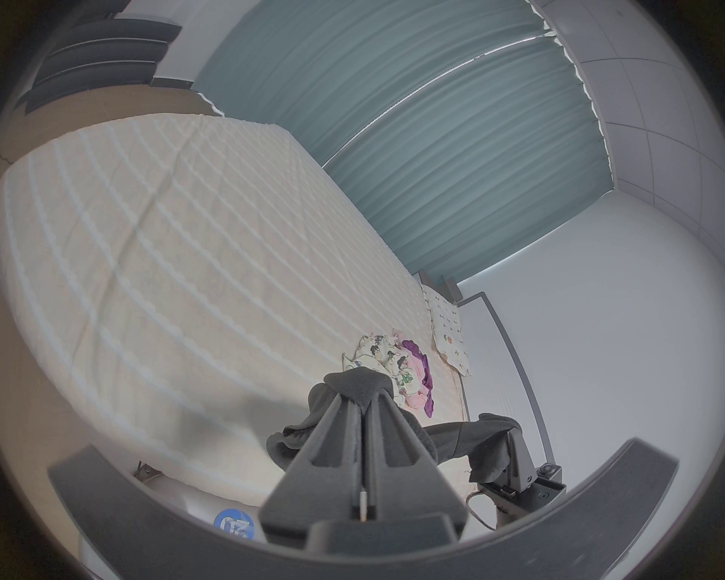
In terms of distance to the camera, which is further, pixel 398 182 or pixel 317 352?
pixel 398 182

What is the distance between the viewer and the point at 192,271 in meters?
0.282

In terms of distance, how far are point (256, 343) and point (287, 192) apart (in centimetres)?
58.4

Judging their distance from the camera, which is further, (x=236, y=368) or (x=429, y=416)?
(x=429, y=416)

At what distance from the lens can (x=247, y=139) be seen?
608 millimetres

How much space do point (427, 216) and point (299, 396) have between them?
5.478 ft

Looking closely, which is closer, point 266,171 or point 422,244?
point 266,171

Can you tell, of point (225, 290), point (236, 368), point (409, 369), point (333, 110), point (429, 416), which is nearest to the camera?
point (236, 368)

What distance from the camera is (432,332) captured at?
1.212 metres

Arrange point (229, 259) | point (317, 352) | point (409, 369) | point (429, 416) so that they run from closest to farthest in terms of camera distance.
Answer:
point (229, 259) < point (317, 352) < point (409, 369) < point (429, 416)

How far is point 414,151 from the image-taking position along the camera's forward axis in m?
1.290

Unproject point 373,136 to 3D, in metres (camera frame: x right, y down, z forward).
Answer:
(0.090, -1.167, 1.259)

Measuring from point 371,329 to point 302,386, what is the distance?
1.166 ft

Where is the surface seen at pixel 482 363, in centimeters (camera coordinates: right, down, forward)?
(86.2, 52.1, 120.8)

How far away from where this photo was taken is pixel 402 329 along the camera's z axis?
90.1 centimetres

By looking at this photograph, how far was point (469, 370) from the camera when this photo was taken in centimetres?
123.6

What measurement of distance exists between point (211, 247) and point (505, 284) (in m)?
1.996

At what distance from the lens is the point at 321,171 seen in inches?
44.32

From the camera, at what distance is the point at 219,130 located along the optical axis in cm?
48.4

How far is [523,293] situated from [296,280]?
1723 millimetres

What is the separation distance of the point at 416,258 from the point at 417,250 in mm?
97

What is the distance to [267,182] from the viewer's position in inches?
23.26

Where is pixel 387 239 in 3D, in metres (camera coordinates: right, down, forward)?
(0.243, -0.466, 1.784)
